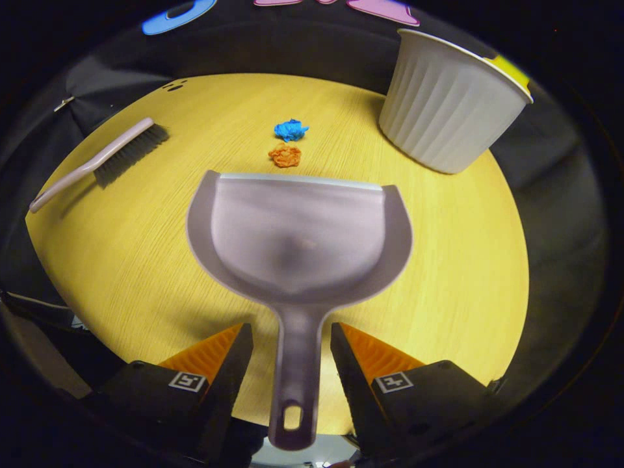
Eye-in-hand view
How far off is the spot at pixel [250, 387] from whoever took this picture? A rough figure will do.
Estimated at 14cm.

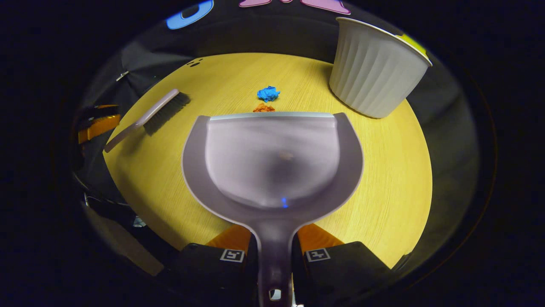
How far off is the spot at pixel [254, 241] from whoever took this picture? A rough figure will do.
Estimated at 9cm.

